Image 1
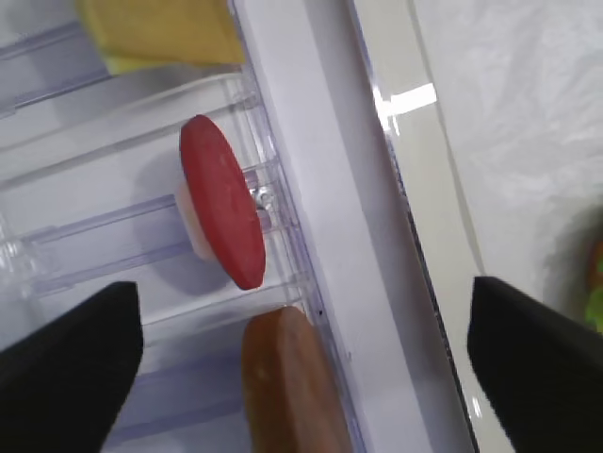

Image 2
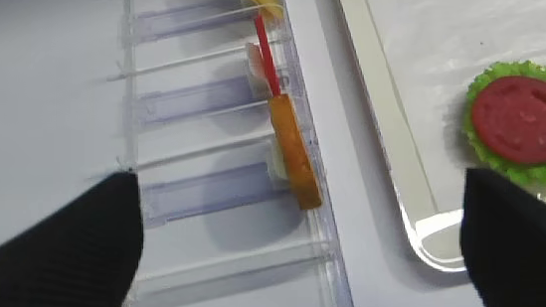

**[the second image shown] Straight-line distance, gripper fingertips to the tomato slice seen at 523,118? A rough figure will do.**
Roughly 35cm.

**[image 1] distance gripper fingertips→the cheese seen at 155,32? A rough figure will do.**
Something like 14cm.

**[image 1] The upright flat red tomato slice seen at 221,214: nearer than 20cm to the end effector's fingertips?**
Yes.

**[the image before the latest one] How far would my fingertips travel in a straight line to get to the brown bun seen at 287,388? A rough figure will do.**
About 7cm straight-line.

